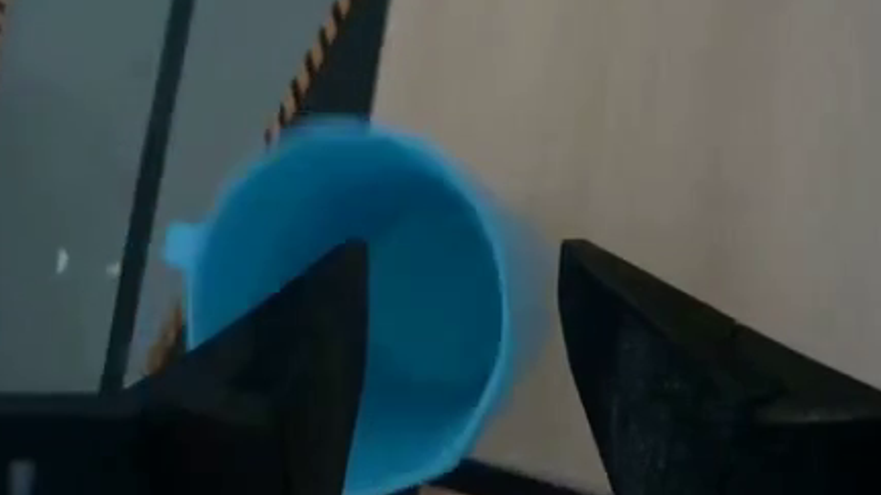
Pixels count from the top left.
- sideways alignment to the blue mug: Left 27 mm
- fingers to the blue mug forward along the gripper's pointing direction: 78 mm
